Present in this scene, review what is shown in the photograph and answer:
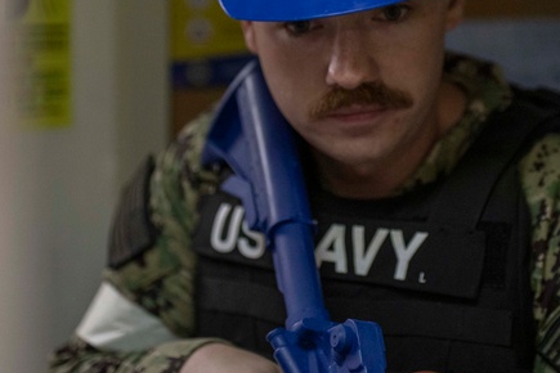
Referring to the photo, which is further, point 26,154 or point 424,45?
point 26,154

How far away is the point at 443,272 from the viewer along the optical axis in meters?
1.15

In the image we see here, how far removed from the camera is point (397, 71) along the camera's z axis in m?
1.11

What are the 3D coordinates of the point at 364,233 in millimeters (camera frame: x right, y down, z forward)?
(91, 50, 1218)

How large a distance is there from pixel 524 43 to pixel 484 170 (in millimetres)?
891

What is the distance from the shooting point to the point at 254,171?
1244mm

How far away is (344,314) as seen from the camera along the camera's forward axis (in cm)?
119

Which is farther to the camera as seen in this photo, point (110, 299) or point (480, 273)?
point (110, 299)

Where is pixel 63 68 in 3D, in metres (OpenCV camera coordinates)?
(-0.29, -0.16, 1.55)

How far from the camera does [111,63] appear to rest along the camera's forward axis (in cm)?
159

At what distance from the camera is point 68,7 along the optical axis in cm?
154

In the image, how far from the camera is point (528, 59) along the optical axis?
2007 mm

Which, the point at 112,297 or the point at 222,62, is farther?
the point at 222,62

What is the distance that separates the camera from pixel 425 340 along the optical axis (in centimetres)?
115

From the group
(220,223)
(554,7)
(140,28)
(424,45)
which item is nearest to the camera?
(424,45)

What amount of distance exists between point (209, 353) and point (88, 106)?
54cm

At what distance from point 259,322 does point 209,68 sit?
536 mm

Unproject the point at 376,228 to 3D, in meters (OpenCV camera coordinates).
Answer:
(0.10, 0.04, 1.21)

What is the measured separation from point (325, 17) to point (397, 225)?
26 centimetres

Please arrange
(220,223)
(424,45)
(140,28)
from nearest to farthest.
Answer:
(424,45) < (220,223) < (140,28)

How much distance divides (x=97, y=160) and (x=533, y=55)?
32.9 inches

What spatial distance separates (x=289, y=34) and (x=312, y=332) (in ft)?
0.99

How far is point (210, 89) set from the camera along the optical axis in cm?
170
